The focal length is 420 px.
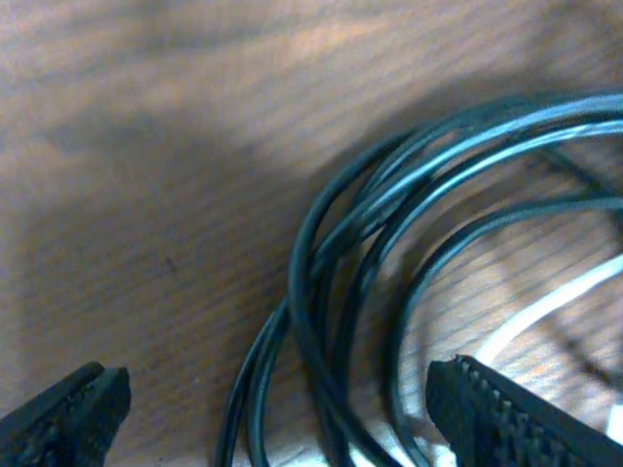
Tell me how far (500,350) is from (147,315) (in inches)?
3.88

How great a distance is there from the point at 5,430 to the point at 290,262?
0.072m

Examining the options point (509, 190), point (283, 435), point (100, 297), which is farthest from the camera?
point (509, 190)

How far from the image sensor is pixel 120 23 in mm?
116

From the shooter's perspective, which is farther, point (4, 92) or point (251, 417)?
point (4, 92)

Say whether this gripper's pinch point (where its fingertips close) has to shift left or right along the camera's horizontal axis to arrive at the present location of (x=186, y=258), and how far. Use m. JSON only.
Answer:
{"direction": "left", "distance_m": 0.025}

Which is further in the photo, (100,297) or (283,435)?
(100,297)

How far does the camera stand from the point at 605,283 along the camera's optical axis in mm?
130

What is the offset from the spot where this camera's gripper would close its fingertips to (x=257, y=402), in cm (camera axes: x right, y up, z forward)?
(0.0, 0.6, -2.6)

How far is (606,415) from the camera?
0.126 meters

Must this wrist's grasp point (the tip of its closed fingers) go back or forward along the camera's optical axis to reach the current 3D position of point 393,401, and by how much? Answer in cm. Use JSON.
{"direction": "forward", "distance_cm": 2.1}

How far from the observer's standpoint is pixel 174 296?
111mm

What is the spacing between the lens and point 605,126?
129mm

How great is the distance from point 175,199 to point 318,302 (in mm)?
48

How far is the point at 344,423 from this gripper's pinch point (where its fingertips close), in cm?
2.9

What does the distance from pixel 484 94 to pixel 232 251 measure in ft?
0.289

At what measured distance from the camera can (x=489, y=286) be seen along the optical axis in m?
0.124

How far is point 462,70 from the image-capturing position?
0.130 m

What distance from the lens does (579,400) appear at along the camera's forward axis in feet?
0.410

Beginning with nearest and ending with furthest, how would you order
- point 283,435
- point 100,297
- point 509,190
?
1. point 283,435
2. point 100,297
3. point 509,190

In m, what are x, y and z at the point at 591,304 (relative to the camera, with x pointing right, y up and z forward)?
(0.081, -0.021, 0.128)

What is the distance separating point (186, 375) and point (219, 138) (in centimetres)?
6.6

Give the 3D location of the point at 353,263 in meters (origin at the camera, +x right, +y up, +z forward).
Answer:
(0.011, -0.009, 0.120)

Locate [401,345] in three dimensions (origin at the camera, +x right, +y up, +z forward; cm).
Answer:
(2.4, -3.1, 11.8)

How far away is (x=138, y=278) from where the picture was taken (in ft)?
0.362

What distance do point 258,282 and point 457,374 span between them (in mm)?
54

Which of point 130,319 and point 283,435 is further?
point 130,319
